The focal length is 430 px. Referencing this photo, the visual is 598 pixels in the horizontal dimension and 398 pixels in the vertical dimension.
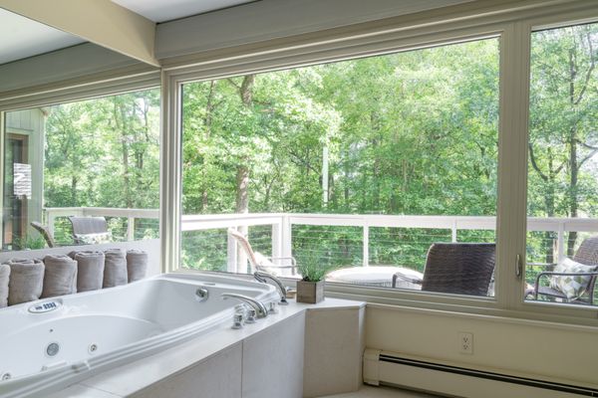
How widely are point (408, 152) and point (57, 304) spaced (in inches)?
84.4

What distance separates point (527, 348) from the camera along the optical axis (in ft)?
7.23

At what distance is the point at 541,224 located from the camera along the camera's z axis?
2250mm

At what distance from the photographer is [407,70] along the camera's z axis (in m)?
2.62

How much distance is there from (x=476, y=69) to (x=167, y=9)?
2.15 meters

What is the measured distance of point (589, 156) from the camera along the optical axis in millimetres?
2160

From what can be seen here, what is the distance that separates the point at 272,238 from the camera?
3.18 m

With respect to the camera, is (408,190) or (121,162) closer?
(408,190)

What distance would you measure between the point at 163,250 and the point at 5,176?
128cm

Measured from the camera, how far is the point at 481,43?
2404mm

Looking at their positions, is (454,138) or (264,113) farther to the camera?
(264,113)

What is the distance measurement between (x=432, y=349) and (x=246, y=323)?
3.69 ft

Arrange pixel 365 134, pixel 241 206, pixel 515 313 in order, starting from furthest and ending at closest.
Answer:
pixel 241 206, pixel 365 134, pixel 515 313

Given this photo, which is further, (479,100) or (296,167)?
(296,167)

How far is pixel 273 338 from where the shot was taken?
2059 millimetres

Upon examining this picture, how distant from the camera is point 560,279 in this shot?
2.22m

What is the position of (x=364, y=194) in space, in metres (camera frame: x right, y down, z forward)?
(0.43, -0.03, 2.80)

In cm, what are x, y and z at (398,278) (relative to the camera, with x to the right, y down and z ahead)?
(62, 50, 268)

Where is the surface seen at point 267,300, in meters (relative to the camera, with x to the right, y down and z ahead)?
(-0.17, 0.56, 2.35)

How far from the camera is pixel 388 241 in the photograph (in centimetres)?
273

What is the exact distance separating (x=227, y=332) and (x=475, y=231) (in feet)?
4.91

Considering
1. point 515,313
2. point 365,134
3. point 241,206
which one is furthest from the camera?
point 241,206

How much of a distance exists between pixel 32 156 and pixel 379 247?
7.14 ft
